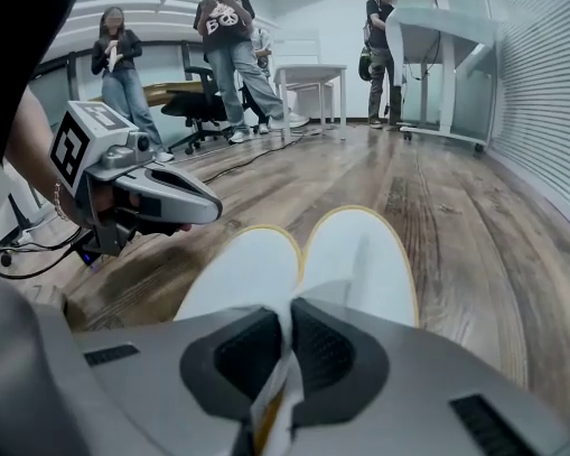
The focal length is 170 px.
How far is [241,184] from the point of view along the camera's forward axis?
0.41 meters

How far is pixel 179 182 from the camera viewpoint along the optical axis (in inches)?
6.89

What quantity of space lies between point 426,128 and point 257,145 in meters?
1.75

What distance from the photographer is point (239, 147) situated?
1025mm

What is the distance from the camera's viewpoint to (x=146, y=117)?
94.5 centimetres

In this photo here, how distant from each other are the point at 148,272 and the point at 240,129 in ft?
4.55

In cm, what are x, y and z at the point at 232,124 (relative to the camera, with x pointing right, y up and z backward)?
(-44.4, 84.9, -122.1)

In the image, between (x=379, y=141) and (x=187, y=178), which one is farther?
(x=379, y=141)

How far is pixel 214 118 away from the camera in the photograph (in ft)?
4.35

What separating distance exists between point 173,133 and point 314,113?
2629 millimetres

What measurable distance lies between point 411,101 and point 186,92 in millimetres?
3003

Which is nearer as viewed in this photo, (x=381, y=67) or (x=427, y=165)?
(x=427, y=165)

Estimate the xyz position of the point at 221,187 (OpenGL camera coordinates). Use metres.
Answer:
(-0.163, 0.101, -0.406)

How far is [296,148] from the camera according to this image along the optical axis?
75.0 cm

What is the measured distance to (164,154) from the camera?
3.666 ft

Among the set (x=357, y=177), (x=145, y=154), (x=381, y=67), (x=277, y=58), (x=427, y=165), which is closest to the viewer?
(x=145, y=154)

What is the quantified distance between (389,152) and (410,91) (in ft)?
8.53

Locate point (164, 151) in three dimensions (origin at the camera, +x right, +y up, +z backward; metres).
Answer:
(-1.018, 0.618, -1.152)

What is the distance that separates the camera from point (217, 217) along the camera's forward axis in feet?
0.56

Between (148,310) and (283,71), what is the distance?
1.01 metres

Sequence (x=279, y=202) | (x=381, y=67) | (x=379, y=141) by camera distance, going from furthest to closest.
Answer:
(x=381, y=67), (x=379, y=141), (x=279, y=202)

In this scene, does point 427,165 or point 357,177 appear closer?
point 357,177

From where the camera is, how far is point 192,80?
1.93 metres
